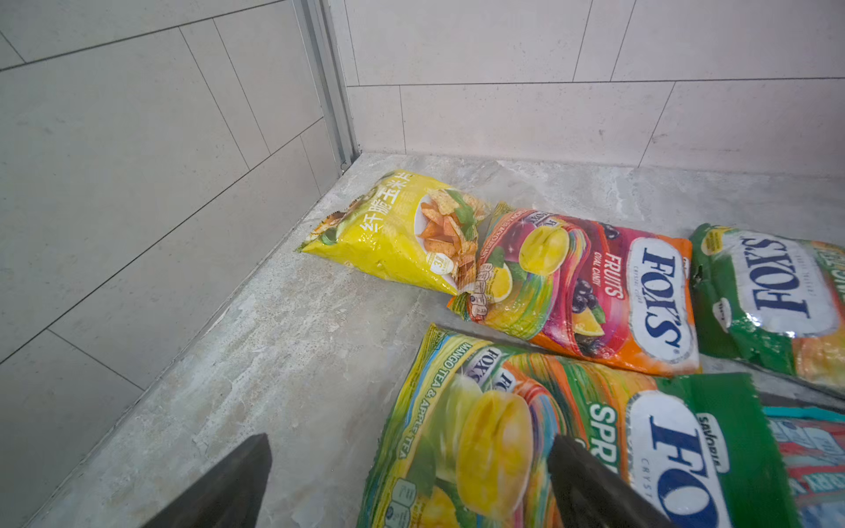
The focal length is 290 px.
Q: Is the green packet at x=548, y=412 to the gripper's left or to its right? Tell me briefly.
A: Right for the green packet at x=548, y=412.
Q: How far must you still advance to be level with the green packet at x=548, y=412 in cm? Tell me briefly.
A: 3.6 cm or so.
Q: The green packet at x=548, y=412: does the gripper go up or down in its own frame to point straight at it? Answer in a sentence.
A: Go down.
